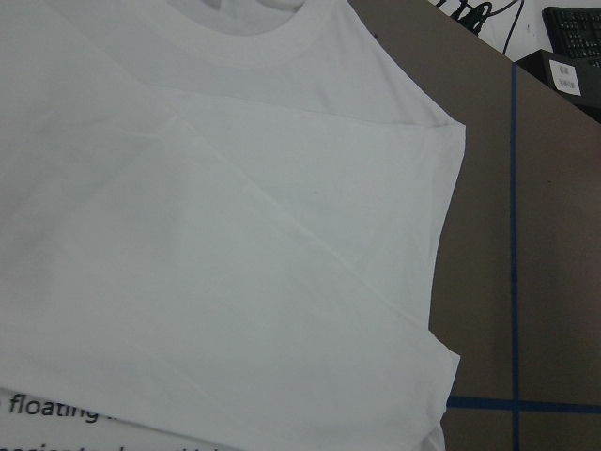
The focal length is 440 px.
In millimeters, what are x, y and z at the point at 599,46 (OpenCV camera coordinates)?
(614, -373, 891)

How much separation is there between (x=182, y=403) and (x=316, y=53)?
0.286 m

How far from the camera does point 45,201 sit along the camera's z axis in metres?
0.241

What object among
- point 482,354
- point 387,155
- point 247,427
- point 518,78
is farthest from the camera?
point 518,78

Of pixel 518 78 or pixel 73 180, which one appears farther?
pixel 518 78

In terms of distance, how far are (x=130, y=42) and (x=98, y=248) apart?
136 mm

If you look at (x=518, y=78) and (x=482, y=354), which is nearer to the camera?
(x=482, y=354)

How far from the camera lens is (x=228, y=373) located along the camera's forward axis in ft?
0.930

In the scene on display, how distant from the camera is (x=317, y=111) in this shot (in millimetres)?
357

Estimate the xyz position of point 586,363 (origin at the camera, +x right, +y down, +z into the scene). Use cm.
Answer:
(34.0, 16.1, 51.7)

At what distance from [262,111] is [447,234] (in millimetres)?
215

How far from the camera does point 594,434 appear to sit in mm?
503

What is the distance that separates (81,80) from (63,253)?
0.345ft

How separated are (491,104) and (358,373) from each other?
1.128ft

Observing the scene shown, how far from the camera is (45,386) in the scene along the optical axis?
22.9cm

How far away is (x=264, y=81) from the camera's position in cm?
33.4

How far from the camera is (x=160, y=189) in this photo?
0.278 m

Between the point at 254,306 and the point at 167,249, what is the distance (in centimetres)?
7.1

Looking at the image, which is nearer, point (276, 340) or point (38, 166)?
point (38, 166)

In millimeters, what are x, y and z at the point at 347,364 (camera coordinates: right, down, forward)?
(36, 104, 334)

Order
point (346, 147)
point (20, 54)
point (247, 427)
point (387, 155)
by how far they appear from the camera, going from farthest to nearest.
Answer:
1. point (387, 155)
2. point (346, 147)
3. point (247, 427)
4. point (20, 54)

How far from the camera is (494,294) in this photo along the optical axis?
0.444 m

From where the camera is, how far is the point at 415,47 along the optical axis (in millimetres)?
439
